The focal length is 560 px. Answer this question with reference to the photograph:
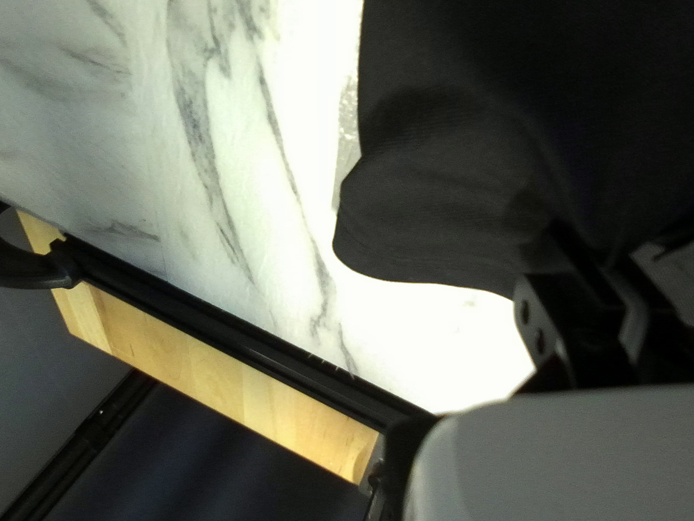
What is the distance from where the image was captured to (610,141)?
145mm

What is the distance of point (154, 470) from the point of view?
2.114 feet

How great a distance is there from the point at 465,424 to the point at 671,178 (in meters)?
0.11

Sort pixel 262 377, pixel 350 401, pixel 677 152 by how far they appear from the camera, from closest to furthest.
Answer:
pixel 677 152, pixel 350 401, pixel 262 377

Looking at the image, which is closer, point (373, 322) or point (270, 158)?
point (270, 158)

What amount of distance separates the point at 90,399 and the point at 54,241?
34.0 cm

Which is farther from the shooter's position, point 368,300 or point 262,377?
point 262,377

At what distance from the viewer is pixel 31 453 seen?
22.69 inches

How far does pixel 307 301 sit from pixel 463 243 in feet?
0.40

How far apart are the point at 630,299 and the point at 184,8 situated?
17.6 cm

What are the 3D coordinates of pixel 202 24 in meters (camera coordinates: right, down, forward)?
(-0.053, -0.086, 0.206)

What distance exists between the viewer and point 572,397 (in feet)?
0.25

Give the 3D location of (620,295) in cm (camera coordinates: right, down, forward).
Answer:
(5.9, 0.8, 12.2)

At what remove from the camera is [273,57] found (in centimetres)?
20.1

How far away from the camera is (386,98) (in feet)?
0.56

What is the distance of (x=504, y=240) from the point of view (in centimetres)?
17.8

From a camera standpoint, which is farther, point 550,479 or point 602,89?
point 602,89

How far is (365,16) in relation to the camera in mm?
164

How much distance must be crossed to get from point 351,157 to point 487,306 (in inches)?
3.29

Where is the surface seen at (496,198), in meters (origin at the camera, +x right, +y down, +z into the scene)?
(0.045, -0.019, 0.170)

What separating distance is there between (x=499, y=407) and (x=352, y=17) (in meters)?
0.14

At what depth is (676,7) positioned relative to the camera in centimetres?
12.6

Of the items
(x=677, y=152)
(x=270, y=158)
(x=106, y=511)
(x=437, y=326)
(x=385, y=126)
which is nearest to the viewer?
(x=677, y=152)
